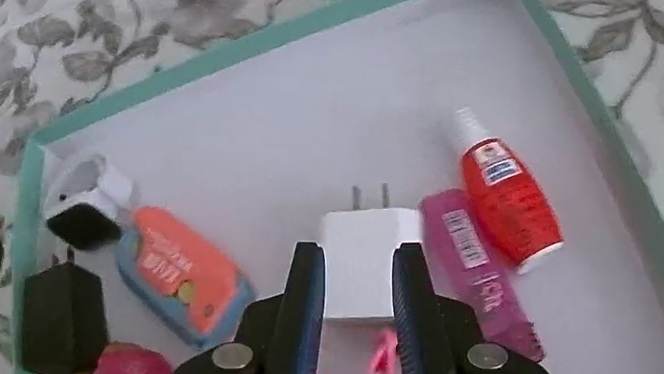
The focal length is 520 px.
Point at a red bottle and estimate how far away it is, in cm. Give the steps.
Pixel: (507, 199)
Edges: (471, 204), (526, 168)
Size in pixels = √((526 - 471)² + (204 - 168)²) = 66 px
Physical size ≈ 2.6 cm
Distance = focal length × physical size / size in pixels = 520 × 2.6 / 66 = 20.5 cm
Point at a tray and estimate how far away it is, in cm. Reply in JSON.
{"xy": [344, 96], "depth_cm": 25.6}
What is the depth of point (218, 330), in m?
0.194
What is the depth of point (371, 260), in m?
0.184
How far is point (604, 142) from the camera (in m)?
0.197
